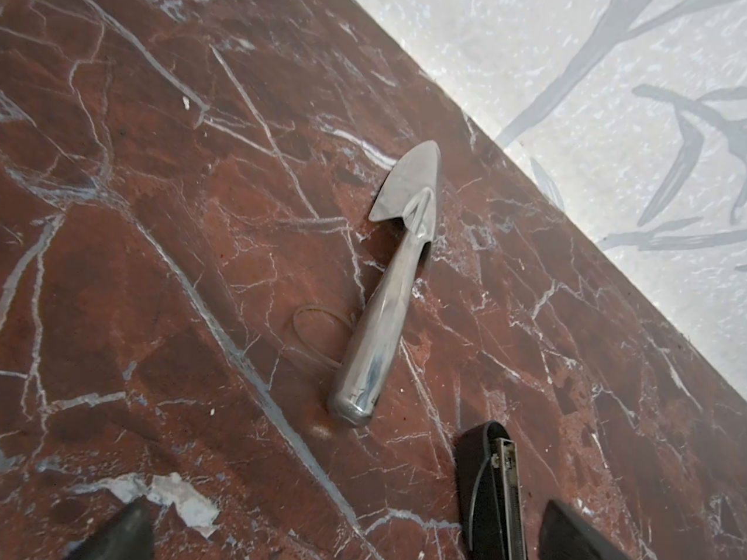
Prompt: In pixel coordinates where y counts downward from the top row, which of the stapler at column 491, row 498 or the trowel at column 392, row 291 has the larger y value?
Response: the stapler

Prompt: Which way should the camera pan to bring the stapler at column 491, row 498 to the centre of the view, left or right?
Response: right

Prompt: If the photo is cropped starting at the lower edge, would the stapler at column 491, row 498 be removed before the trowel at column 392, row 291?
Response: yes

